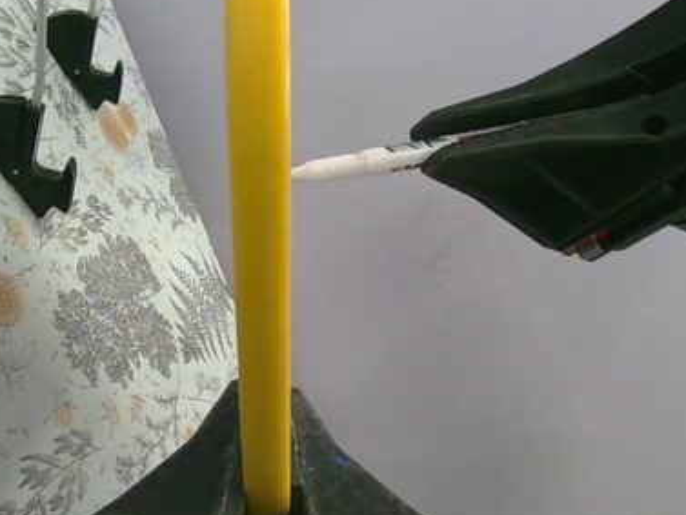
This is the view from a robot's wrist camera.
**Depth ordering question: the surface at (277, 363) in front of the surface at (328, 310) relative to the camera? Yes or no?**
Yes.

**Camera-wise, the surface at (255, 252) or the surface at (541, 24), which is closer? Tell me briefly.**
The surface at (255, 252) sits closer.

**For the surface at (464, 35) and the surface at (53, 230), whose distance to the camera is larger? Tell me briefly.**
The farther one is the surface at (464, 35).

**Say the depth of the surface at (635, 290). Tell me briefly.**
Roughly 67.4 cm from the viewpoint.

